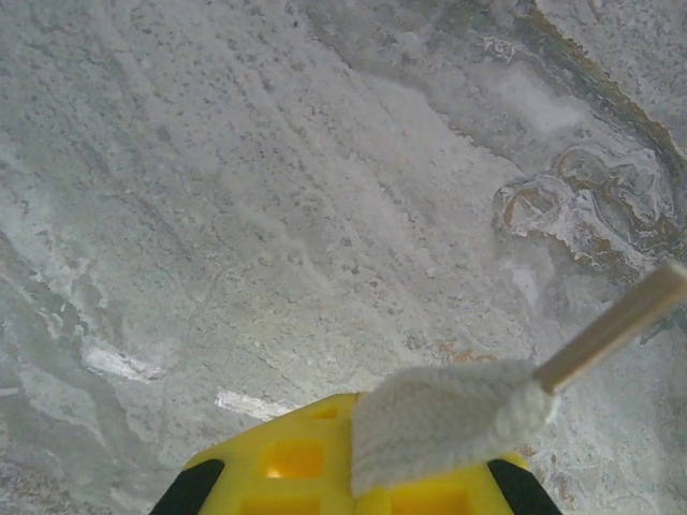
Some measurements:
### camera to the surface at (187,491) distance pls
56mm.

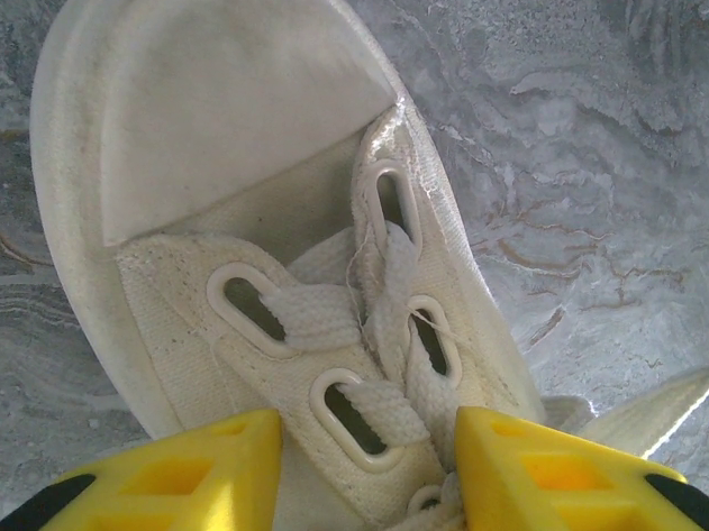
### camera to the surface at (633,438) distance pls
97mm.

